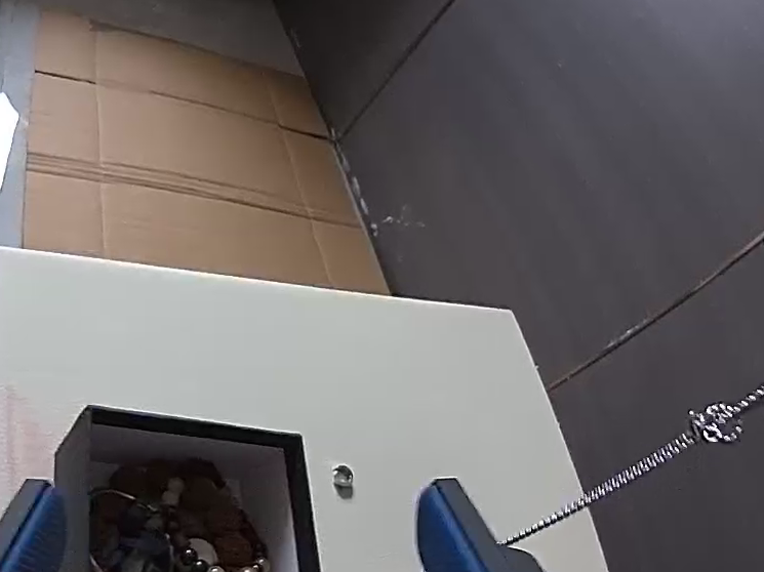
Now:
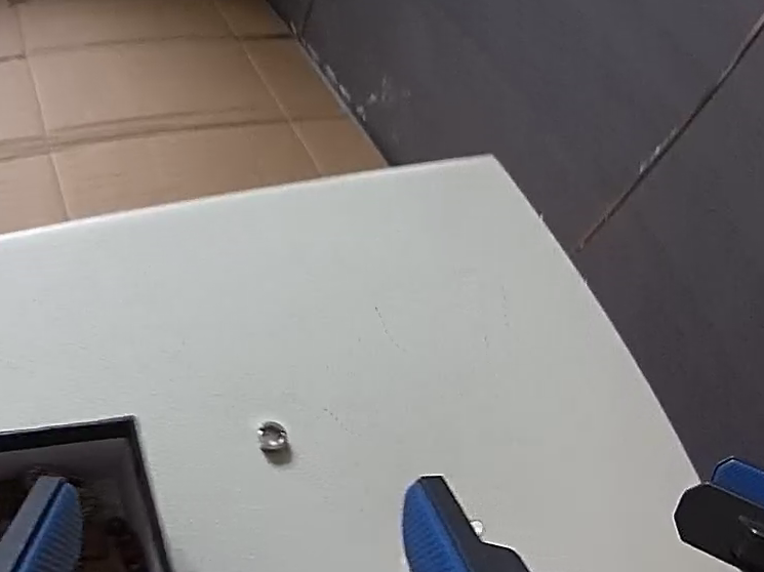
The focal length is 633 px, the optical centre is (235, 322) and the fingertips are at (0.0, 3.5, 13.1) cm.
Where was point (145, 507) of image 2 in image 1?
[290, 497]
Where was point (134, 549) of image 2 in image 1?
[253, 533]
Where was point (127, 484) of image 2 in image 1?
[266, 481]
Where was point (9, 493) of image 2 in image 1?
[165, 470]
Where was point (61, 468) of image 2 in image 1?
[212, 460]
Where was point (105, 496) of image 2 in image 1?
[230, 490]
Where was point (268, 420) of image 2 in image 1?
[341, 464]
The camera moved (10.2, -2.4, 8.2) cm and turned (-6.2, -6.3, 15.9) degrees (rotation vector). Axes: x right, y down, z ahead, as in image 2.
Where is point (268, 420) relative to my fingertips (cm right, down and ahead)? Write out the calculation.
Same point in image 1: (341, 464)
Lens distortion: small
With the camera's turn undone = (341, 464) rotated by (6.2, 6.3, -15.9) degrees = (437, 353)
Shift in x = 437 - 268 = 169 px
Pixels from centre = 437 - 235 = 202 px
Depth = (focal length * move right - pixels from centre * move ahead) / shift = (633 * 10.2 - 202 * 8.2) / 169 = (6456.6 - 1656.4) / 169 = 4800.2 / 169 = 28.4 cm
Right of the camera = (x - centre x) * depth / focal length = (268 - 235) * 28.4 / 633 = 1.5 cm
Down from the camera = (y - centre y) * depth / focal length = (420 - 322) * 28.4 / 633 = 4.4 cm
From the fingertips = (right, down, depth) - fingertips = (1.5, 4.4, 28.4) - (0.0, 3.5, 13.1) = (1.5, 0.9, 15.3) cm
Would the fingertips close on that exact spot? no
